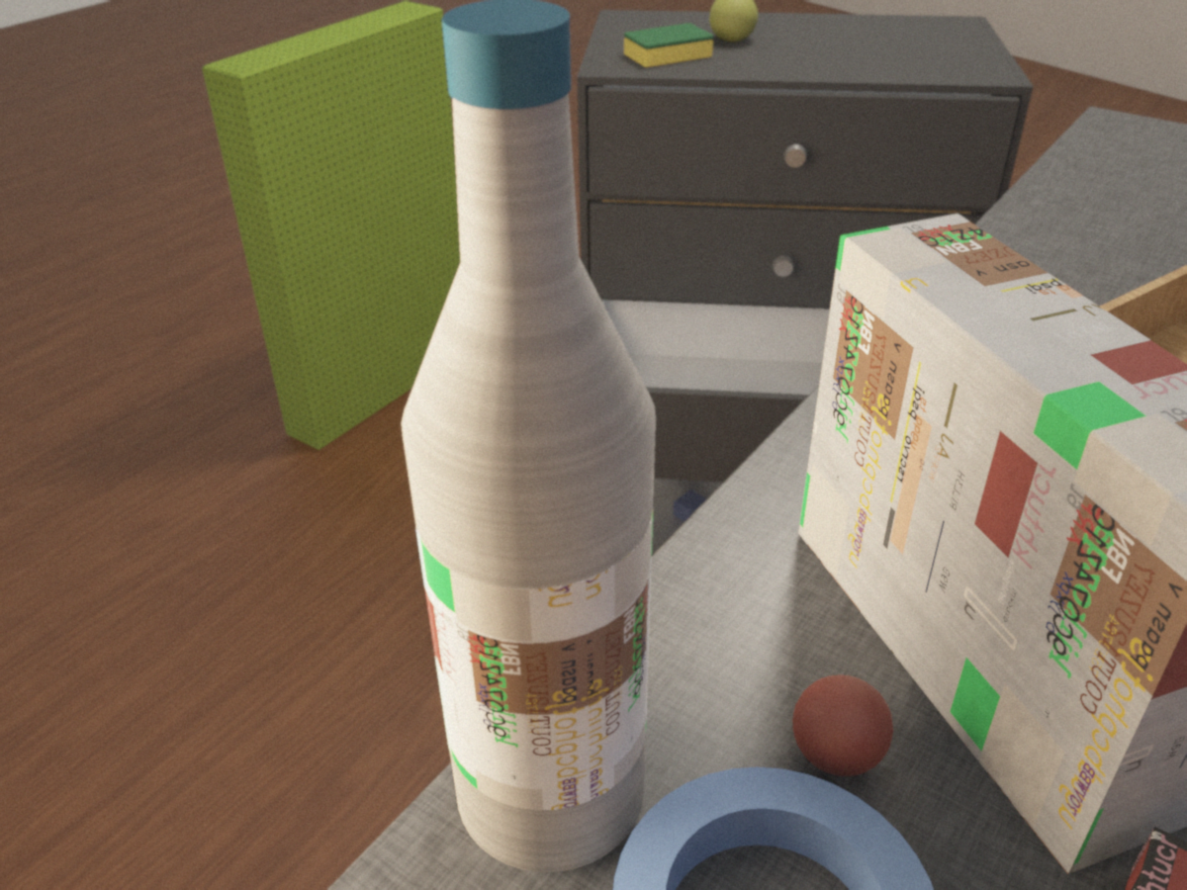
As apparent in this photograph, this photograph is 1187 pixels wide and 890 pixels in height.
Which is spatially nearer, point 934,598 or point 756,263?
point 934,598

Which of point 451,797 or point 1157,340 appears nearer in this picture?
point 451,797

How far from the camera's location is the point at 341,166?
1.784 meters

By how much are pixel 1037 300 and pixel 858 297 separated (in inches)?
2.86

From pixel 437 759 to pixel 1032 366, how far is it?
1212 millimetres

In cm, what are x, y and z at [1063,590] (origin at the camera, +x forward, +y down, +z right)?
(36.3, 5.0, 16.2)

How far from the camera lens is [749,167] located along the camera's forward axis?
1.351 meters

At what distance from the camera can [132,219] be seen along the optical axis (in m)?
2.808

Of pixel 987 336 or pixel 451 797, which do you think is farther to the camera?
pixel 451 797

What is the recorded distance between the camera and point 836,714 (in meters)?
0.411

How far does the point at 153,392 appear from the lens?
7.047ft

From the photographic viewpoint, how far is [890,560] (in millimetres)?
468

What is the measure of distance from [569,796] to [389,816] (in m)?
1.079

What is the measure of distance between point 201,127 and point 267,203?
192.1 centimetres

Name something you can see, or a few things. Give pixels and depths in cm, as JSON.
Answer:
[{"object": "ball", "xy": [843, 725], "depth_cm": 40.9}]

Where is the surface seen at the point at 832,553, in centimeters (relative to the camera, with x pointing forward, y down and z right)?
(51.9, 5.3, 11.8)

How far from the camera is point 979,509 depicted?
1.306ft

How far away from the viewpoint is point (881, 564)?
476 millimetres
